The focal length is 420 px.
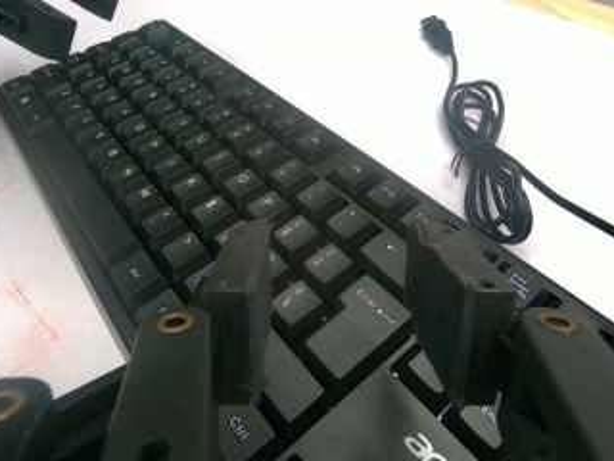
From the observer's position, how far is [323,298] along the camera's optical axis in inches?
5.81

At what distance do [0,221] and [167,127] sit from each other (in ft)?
0.313

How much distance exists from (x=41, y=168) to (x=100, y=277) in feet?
0.281

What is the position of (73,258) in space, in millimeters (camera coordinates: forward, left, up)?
(188, 106, -13)

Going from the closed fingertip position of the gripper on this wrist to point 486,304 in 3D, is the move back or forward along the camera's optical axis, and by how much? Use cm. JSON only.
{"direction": "back", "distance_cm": 4.1}

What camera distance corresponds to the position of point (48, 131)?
0.730ft

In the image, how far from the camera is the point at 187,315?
0.072 m

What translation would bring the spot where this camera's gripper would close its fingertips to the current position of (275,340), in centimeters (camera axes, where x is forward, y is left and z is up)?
(2.3, 1.8, -2.9)

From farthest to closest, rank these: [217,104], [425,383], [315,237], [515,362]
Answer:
[217,104]
[315,237]
[425,383]
[515,362]

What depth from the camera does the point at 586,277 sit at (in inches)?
6.67

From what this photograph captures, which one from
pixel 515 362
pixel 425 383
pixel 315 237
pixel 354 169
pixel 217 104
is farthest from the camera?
pixel 217 104

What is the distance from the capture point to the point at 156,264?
0.540ft

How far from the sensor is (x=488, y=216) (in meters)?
0.185

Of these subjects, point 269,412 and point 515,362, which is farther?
point 269,412

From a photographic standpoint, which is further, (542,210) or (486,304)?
(542,210)

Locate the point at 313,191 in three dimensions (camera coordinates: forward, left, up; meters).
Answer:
(0.175, -0.003, 0.016)

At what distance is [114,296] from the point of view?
0.513 feet

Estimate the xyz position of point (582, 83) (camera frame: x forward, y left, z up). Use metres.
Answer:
(0.259, -0.171, 0.091)

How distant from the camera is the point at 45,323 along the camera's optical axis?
16.7cm

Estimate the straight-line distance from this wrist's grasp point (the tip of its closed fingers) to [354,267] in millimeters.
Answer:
41

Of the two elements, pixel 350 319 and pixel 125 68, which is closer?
pixel 350 319

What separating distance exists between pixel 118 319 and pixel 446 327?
0.119m

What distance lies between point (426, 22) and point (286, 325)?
0.264 m

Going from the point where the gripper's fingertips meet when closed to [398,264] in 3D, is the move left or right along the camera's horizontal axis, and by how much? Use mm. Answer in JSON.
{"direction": "right", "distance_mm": 25}

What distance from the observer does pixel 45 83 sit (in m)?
0.253

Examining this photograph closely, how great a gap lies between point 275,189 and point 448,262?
0.114 meters

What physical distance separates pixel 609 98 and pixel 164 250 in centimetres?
26.6
